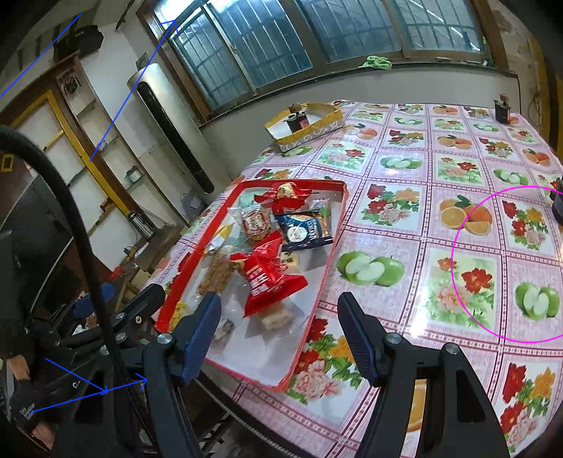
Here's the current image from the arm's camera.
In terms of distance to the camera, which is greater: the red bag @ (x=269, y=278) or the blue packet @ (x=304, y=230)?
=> blue packet
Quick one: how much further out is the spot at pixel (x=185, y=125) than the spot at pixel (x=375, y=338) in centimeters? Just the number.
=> 154.5
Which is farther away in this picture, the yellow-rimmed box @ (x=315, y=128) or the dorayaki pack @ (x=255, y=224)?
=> yellow-rimmed box
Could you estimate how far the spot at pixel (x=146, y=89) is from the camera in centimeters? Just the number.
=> 125.9
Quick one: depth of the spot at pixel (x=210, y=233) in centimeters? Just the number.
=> 34.0
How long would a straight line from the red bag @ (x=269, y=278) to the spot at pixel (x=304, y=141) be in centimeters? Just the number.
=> 39.4
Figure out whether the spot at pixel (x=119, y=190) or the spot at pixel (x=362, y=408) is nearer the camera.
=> spot at pixel (x=362, y=408)
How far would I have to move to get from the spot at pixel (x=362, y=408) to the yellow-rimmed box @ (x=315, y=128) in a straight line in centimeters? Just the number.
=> 52.1
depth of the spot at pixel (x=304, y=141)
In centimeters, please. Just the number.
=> 48.2
